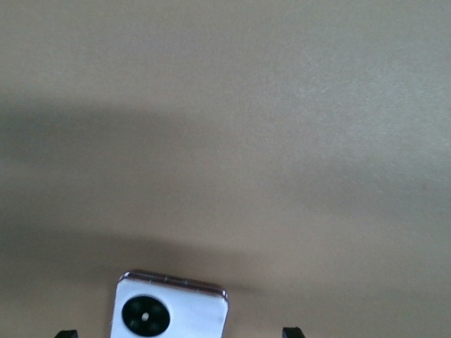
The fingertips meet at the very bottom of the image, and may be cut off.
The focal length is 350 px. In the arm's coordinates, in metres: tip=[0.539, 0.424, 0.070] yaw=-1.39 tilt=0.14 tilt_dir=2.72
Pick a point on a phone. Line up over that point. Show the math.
Phone: pixel (167, 336)
Spot straight below the gripper: (192, 284)
Offset right in the image ≈ -0.016 m
Offset up in the image ≈ -0.034 m
Image right, in the arm's axes = (cos(yaw), sin(yaw)) = (cos(-1.39), sin(-1.39)) = (0.180, -0.984)
Image up, in the arm's axes = (-sin(yaw), cos(yaw)) = (0.984, 0.180)
Move = offset right · image right + offset up · image up = -0.016 · (0.180, -0.984) + (-0.034) · (0.984, 0.180) = (-0.036, 0.010) m
New position = tip + move = (0.539, 0.424) + (-0.036, 0.010) = (0.503, 0.434) m
Distance to move = √((-0.036)² + 0.010²) = 0.037 m
Lined up before moving (within 0.02 m)? 0.037 ≥ 0.02, so no
